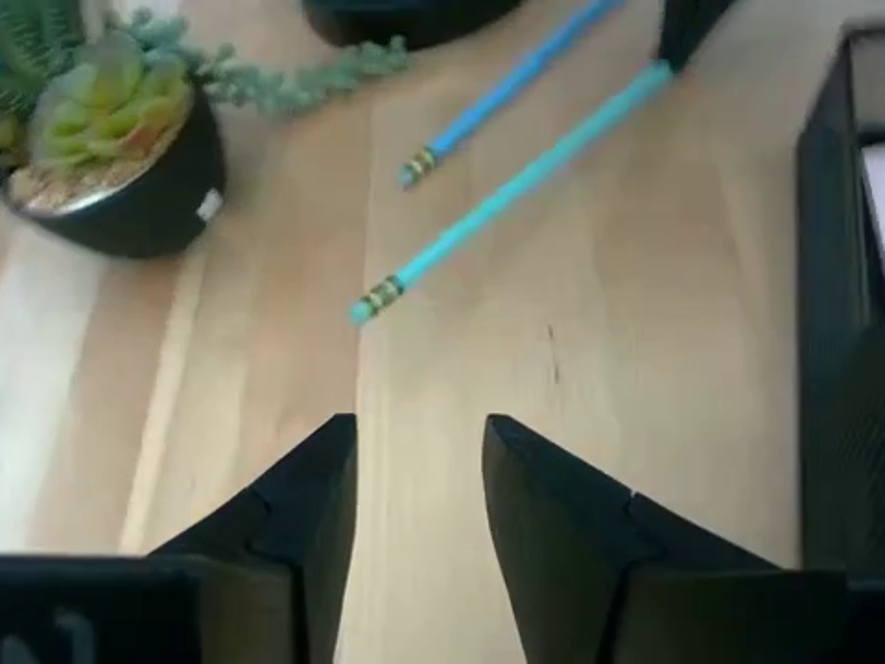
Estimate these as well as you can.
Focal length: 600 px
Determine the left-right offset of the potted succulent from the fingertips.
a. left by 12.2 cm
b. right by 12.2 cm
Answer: a.
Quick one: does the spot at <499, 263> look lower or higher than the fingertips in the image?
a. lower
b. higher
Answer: b.
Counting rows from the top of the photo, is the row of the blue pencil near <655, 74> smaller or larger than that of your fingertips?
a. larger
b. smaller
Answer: b.
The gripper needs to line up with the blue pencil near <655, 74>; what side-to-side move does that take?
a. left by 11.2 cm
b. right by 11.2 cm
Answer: b.
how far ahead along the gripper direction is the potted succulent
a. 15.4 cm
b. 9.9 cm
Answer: a.
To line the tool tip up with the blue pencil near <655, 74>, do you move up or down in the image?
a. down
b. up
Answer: b.
